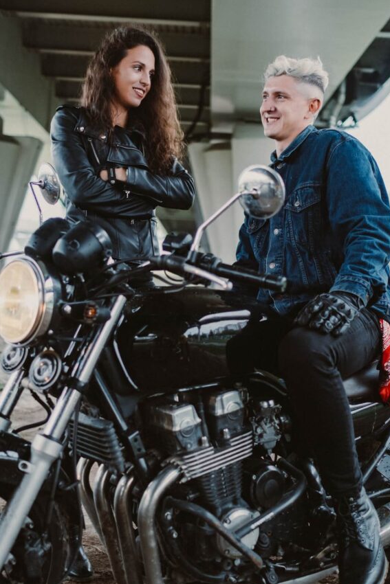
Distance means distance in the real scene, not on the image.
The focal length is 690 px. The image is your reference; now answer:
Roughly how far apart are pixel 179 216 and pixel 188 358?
41631 mm

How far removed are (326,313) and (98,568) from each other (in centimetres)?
168

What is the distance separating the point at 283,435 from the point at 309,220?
0.86m

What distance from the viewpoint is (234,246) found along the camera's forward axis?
21468mm

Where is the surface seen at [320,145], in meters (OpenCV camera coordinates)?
(0.51, -0.60, 2.86)

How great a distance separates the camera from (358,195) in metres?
2.67

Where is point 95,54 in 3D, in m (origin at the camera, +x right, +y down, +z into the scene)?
(-0.52, -1.25, 3.64)

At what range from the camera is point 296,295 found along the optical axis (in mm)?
2793

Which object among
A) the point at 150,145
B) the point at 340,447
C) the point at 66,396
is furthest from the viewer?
the point at 150,145

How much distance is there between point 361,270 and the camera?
2.52m

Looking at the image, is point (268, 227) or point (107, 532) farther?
point (268, 227)

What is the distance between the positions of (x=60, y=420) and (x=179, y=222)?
157ft

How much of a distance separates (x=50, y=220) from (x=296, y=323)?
36.2 inches

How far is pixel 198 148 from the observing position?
72.4ft

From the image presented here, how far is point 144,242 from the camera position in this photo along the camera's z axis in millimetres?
3521

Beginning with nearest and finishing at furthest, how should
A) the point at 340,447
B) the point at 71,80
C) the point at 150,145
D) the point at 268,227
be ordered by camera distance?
the point at 340,447 → the point at 268,227 → the point at 150,145 → the point at 71,80

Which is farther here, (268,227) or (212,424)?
(268,227)

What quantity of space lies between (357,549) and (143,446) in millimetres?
892

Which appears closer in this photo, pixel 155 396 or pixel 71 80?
pixel 155 396

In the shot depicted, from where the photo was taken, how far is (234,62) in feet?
42.0

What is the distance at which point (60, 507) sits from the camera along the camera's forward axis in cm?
217

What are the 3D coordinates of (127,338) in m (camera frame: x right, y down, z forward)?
(-0.22, 0.15, 2.29)

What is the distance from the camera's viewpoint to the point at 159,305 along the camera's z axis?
2.36 metres
